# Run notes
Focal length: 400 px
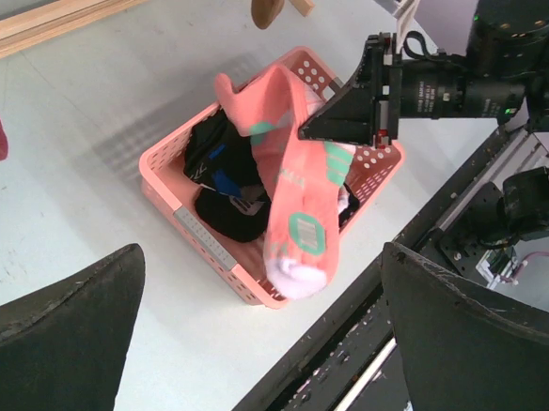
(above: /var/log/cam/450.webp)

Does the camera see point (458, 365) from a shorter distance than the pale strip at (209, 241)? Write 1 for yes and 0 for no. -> 1
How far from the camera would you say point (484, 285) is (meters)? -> 0.638
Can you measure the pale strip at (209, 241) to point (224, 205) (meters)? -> 0.097
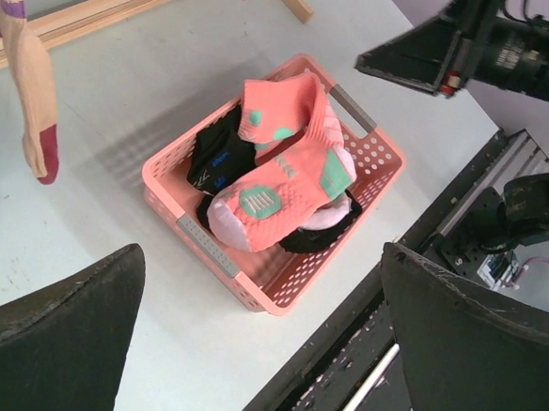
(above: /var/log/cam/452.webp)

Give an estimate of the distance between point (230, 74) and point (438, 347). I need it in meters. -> 0.546
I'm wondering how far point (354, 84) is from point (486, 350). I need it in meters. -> 0.658
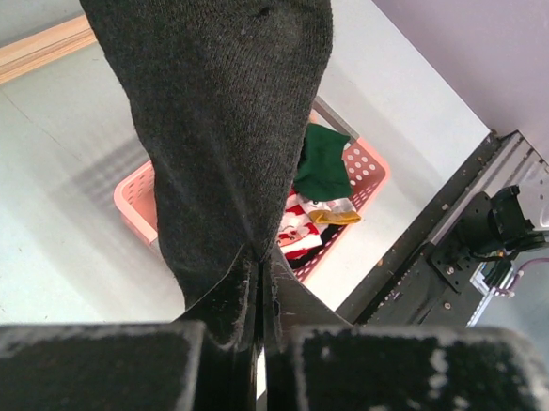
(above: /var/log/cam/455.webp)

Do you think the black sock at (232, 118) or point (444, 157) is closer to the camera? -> black sock at (232, 118)
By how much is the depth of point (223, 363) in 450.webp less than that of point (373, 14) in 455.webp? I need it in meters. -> 0.355
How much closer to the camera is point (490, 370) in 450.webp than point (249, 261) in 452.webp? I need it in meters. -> 0.415
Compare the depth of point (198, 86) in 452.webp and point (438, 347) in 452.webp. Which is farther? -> point (198, 86) in 452.webp
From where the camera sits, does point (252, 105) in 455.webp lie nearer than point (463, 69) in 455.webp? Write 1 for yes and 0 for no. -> 1
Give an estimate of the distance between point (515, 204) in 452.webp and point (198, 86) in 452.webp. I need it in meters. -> 0.472
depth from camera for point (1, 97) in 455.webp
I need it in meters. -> 0.466
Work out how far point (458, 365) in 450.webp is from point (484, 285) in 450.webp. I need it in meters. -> 0.624
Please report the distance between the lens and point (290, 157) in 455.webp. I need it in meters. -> 0.129
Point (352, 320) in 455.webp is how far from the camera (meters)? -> 0.542
